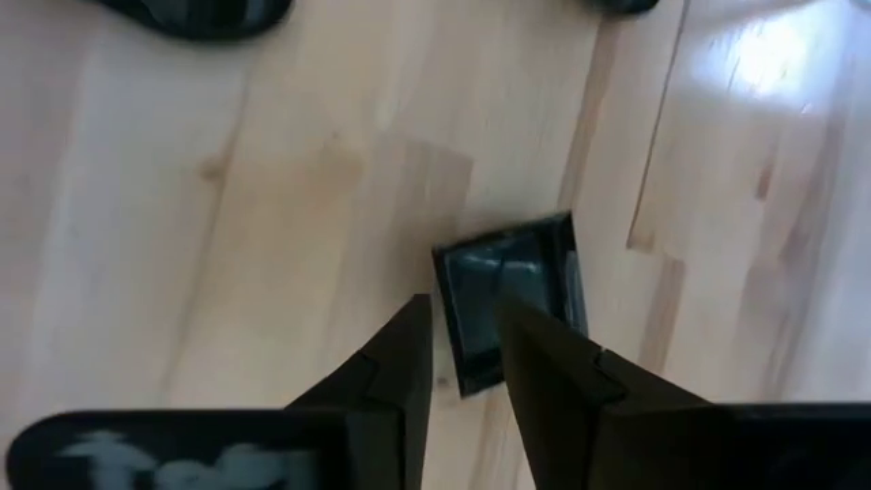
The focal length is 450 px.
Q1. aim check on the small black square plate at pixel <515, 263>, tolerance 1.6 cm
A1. no

